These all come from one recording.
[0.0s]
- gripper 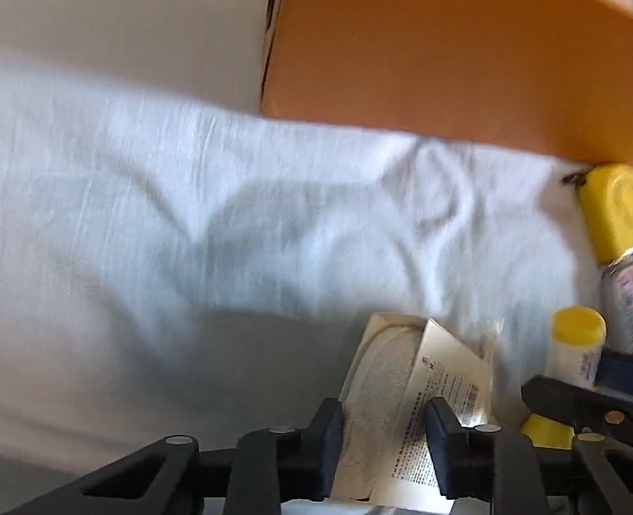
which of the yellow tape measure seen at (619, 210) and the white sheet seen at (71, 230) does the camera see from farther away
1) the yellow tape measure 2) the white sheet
1)
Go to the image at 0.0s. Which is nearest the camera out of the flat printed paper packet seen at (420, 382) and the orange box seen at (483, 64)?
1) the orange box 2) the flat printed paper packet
2)
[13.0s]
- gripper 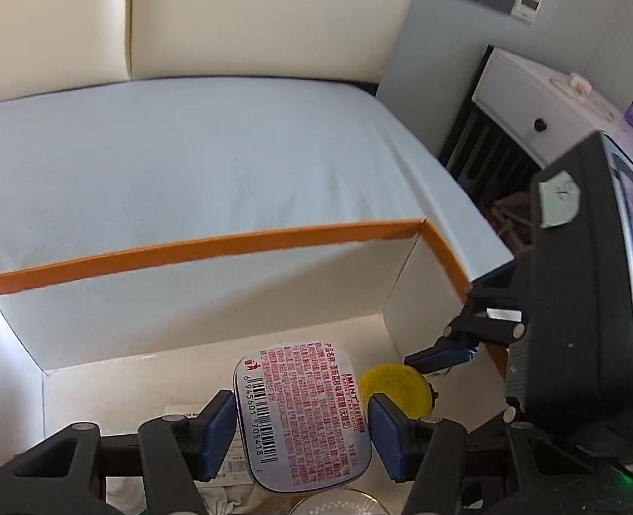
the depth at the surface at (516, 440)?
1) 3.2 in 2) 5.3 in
1)
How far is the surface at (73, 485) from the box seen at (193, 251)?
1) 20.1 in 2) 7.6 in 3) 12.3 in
2)
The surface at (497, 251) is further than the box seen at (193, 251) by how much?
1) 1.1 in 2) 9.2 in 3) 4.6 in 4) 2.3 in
2)
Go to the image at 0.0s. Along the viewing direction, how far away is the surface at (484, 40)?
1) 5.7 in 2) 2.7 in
1)
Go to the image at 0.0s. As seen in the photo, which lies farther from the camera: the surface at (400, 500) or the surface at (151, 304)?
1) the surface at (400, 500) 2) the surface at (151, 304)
2)
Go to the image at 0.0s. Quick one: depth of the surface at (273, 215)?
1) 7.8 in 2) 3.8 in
1)
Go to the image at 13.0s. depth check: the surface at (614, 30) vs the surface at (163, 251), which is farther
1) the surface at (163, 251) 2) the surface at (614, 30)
2)
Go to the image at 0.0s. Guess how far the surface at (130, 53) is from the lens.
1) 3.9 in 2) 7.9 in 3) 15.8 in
2)
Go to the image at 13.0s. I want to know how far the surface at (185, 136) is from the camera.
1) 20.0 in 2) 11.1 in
1)
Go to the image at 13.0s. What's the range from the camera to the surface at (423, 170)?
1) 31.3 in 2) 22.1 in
2)
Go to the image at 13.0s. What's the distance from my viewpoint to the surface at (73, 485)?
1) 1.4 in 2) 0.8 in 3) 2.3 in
3)
